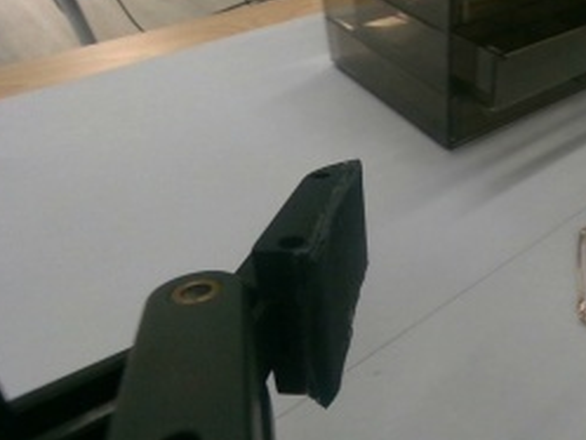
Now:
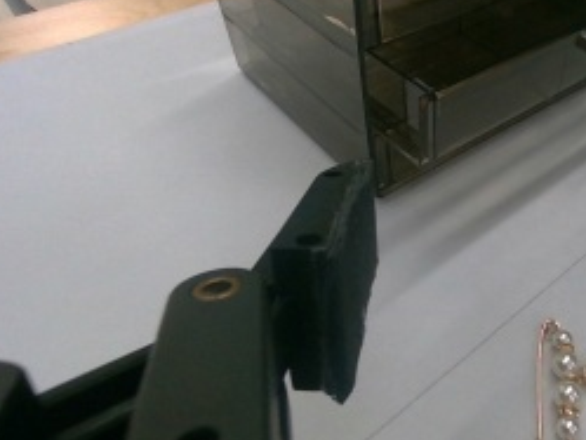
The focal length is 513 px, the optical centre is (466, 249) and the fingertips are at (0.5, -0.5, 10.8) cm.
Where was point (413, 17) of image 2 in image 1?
[485, 8]
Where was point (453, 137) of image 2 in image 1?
[511, 96]
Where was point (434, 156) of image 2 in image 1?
[497, 108]
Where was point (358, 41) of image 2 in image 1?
[449, 18]
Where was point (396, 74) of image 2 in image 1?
[472, 44]
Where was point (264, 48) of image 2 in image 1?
[362, 40]
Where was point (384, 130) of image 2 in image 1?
[458, 93]
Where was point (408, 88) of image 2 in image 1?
[479, 56]
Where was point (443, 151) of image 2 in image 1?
[505, 105]
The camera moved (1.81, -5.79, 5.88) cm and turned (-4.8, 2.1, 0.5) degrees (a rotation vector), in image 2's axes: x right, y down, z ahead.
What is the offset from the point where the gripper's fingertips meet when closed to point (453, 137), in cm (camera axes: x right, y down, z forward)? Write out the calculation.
In image 1: (511, 96)
Lens distortion: small
With the camera's turn undone = (511, 96) rotated by (4.8, -2.1, -0.5) degrees = (492, 48)
Shift in y = 48 - 137 = -89 px
Pixels from centre = 48 - 249 = -201 px
Depth = (focal length * move down - pixels from centre * move ahead) / shift = (513 * (-5.79) - (-201) * 5.88) / (-89) = (-2970.27 - (-1181.88)) / (-89) = -1788.39 / (-89) = 20.1 cm
Right of the camera = (x - centre x) * depth / focal length = (453 - 466) * 20.1 / 513 = -0.5 cm
Down from the camera = (y - centre y) * depth / focal length = (137 - 249) * 20.1 / 513 = -4.4 cm
From the fingertips = (right, down, depth) - fingertips = (-0.5, -4.4, 20.1) - (0.5, -0.5, 10.8) = (-1.0, -3.9, 9.3) cm
Would closing now pinch that exact spot? no
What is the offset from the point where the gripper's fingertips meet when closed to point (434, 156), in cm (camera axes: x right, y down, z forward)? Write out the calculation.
In image 1: (497, 108)
Lens distortion: small
With the camera's turn undone = (497, 108) rotated by (4.8, -2.1, -0.5) degrees = (477, 61)
Shift in y = 61 - 156 = -95 px
Pixels from centre = 61 - 249 = -188 px
Depth = (focal length * move down - pixels from centre * move ahead) / shift = (513 * (-5.79) - (-188) * 5.88) / (-95) = (-2970.27 - (-1105.44)) / (-95) = -1864.83 / (-95) = 19.6 cm
Right of the camera = (x - centre x) * depth / focal length = (434 - 466) * 19.6 / 513 = -1.2 cm
Down from the camera = (y - centre y) * depth / focal length = (156 - 249) * 19.6 / 513 = -3.6 cm
From the fingertips = (right, down, depth) - fingertips = (-1.2, -3.6, 19.6) - (0.5, -0.5, 10.8) = (-1.7, -3.1, 8.8) cm
Would closing now pinch that exact spot? no
